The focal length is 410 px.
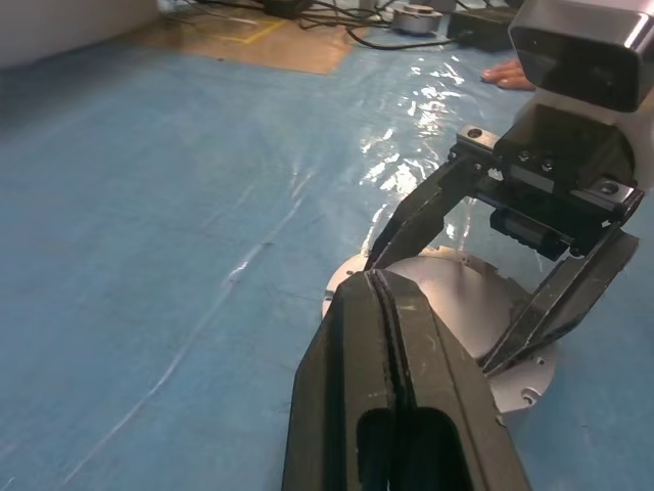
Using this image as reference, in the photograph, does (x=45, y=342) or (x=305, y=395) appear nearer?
(x=305, y=395)

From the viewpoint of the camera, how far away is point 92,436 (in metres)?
0.151

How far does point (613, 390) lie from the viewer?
17.6 centimetres

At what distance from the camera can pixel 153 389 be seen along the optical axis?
16.7 centimetres

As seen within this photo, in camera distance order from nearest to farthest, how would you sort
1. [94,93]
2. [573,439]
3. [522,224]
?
1. [573,439]
2. [522,224]
3. [94,93]

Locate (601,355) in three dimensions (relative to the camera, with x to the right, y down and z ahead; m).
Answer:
(0.130, 0.051, 0.190)

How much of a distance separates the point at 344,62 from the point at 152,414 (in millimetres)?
519

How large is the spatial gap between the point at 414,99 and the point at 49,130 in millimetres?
367

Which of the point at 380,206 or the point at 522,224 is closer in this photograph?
the point at 522,224

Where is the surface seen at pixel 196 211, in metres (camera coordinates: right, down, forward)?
(-0.088, -0.025, 0.267)

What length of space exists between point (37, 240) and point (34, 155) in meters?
0.122

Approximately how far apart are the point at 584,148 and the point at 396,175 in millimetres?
173

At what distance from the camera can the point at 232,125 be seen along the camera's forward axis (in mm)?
377

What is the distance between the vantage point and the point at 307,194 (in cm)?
28.9

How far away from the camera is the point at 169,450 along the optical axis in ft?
0.484

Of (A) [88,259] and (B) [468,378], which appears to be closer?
(B) [468,378]

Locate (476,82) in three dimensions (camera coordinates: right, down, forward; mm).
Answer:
(194, -219, 523)

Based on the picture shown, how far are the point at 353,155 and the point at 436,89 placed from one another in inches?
8.79

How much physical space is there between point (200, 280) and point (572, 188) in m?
0.179

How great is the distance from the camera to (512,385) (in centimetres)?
13.8

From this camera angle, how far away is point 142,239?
0.240 meters

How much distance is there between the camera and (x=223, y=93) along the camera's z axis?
1.446 ft

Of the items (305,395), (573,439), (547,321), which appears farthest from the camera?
(573,439)
